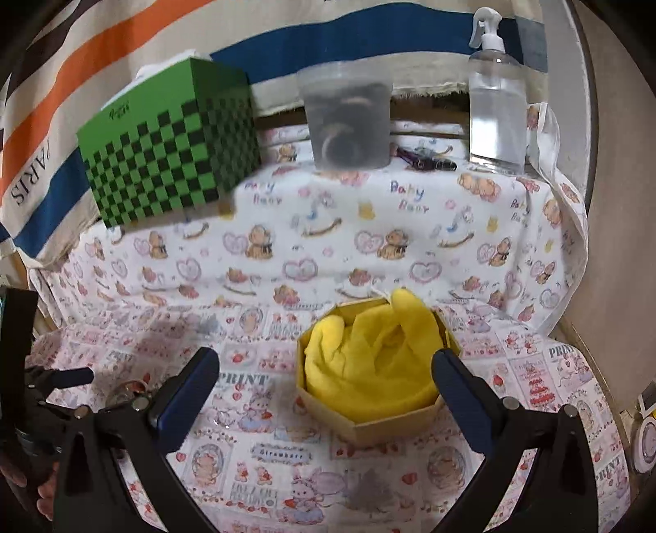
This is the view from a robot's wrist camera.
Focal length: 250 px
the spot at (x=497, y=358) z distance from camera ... 196mm
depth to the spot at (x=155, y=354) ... 231mm
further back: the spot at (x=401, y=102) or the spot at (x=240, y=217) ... the spot at (x=401, y=102)
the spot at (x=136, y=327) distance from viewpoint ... 270mm
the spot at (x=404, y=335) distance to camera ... 209mm
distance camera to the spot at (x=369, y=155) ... 211mm
